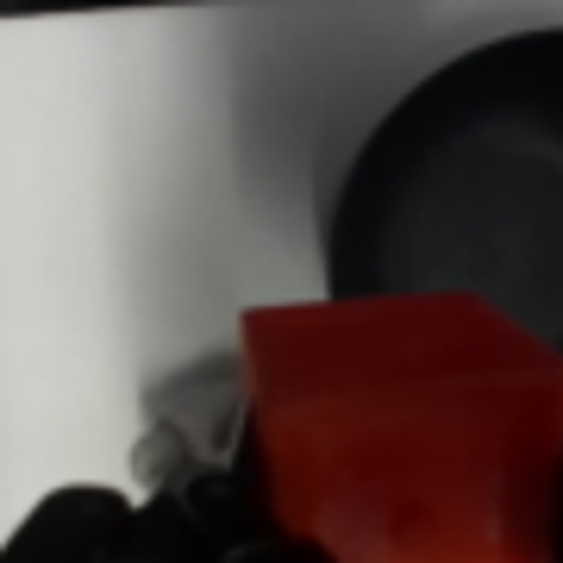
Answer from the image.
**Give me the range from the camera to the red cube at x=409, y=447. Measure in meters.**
0.121

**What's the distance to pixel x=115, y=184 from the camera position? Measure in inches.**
13.7

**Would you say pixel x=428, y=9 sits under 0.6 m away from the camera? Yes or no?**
Yes

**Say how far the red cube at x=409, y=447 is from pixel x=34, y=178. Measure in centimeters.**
27.3

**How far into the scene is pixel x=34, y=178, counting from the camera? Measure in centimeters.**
34.7

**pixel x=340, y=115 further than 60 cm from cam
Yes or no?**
No

